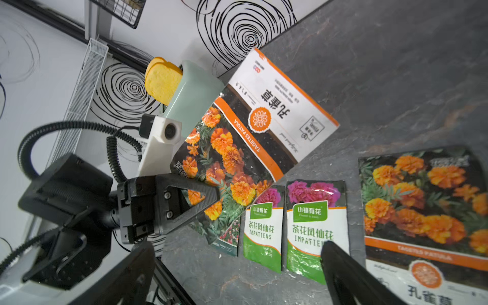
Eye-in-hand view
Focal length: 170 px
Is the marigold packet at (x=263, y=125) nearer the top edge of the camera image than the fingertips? Yes
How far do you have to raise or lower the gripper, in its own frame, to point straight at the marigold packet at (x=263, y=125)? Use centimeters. Up 3.4 centimeters
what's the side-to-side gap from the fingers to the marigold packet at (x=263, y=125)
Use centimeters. Right 2.3 centimeters
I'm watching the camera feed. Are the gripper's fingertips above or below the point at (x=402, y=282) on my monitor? Above
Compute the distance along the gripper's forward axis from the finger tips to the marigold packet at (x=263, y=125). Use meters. 0.099 meters
